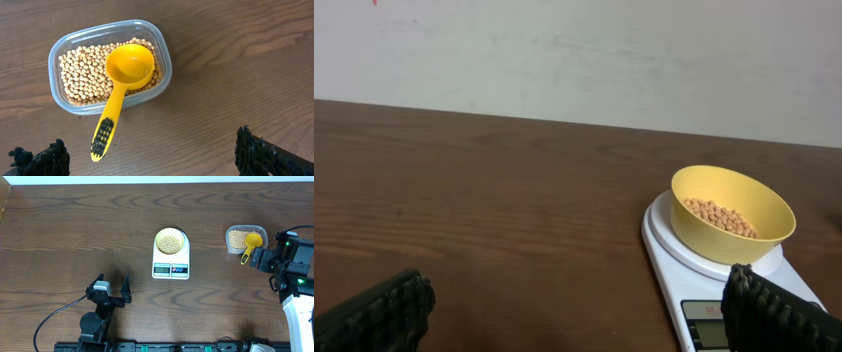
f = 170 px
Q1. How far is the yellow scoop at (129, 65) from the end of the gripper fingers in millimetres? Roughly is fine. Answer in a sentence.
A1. Measured from the fingertips, the yellow scoop at (129, 65) is 168mm away.

